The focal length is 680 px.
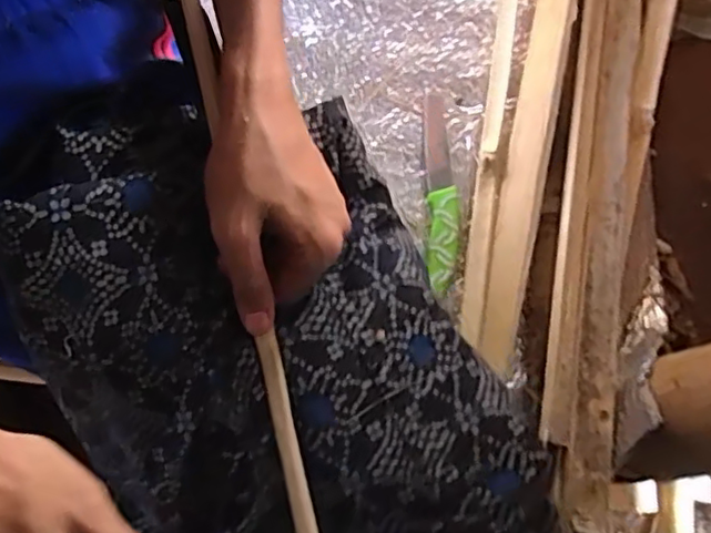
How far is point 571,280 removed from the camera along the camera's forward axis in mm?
526

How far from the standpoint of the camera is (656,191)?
0.617 metres

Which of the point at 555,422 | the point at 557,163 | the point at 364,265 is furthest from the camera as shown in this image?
the point at 557,163

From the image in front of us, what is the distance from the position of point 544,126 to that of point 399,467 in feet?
0.979

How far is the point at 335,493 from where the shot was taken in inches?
14.75

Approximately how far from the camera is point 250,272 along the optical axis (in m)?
0.341

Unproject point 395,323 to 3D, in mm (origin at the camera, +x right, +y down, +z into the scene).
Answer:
(20, 31, 391)

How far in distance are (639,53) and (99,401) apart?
1.646 ft

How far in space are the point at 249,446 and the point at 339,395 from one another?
0.056m

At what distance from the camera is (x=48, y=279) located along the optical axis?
33.7 cm

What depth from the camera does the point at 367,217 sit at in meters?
0.404

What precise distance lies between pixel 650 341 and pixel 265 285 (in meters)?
0.325

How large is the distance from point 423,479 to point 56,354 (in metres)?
0.209

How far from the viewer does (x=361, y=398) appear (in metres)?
0.377

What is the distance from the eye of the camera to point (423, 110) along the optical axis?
22.46 inches

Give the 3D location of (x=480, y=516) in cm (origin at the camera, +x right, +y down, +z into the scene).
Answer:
(6.3, 13.3, 38.8)

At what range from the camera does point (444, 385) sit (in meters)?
0.393

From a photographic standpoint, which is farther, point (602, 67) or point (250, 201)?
point (602, 67)

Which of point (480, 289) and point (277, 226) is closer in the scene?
point (277, 226)

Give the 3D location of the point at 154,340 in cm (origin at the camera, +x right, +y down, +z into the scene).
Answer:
(-10.6, 3.9, 34.8)

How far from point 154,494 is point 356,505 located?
11.2cm

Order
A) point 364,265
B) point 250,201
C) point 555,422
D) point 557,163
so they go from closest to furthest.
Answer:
point 250,201, point 364,265, point 555,422, point 557,163
